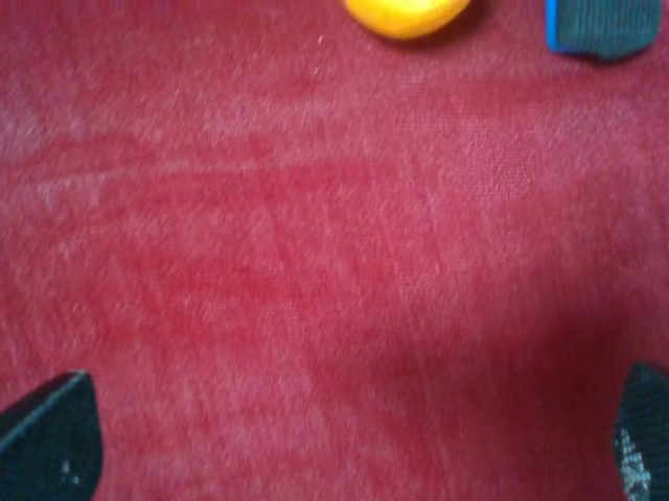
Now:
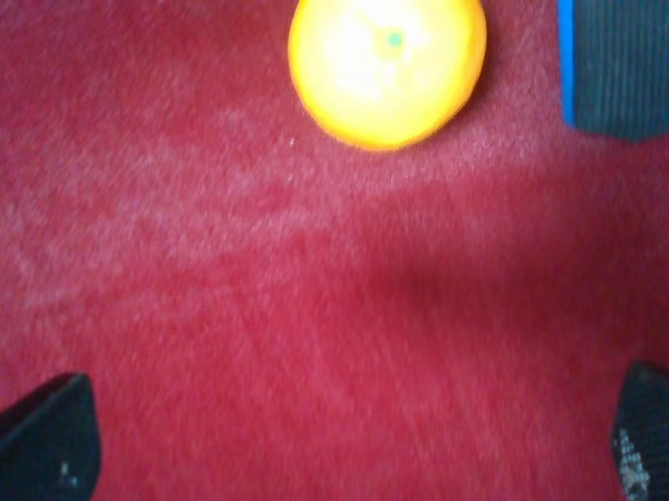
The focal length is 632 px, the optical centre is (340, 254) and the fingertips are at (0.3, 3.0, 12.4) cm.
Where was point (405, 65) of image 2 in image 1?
out of view
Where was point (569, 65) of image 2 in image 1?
out of view
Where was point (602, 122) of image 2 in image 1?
[579, 37]
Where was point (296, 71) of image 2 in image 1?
out of view
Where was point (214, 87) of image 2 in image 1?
out of view
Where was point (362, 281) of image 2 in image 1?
[370, 167]
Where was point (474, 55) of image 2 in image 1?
out of view
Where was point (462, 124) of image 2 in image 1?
[463, 41]
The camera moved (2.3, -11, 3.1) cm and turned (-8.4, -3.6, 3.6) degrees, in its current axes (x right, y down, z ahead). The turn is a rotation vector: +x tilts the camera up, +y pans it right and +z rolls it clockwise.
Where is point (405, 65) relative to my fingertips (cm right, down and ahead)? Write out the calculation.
Same point in image 1: out of view, so can't triangulate
Depth by eye ≈ 21.6 cm
Right of the camera = (x - centre x) × depth / focal length = (405 - 340) × 21.6 / 632 = 2.2 cm
Down from the camera = (y - centre y) × depth / focal length = (65 - 254) × 21.6 / 632 = -6.5 cm
Offset = (right, down, depth) - fingertips = (2.2, -6.5, 21.6) - (0.3, 3.0, 12.4) = (1.9, -9.5, 9.2) cm
If I closed now, would that point be between the fingertips? no
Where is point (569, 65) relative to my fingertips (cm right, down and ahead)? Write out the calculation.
Same point in image 1: out of view, so can't triangulate
Depth by eye ≈ 27.4 cm
Right of the camera ≈ 9.8 cm
Down from the camera ≈ -8.1 cm
Offset = (right, down, depth) - fingertips = (9.8, -8.1, 27.4) - (0.3, 3.0, 12.4) = (9.5, -11.1, 15.0) cm
If I closed now, would that point be between the fingertips? no
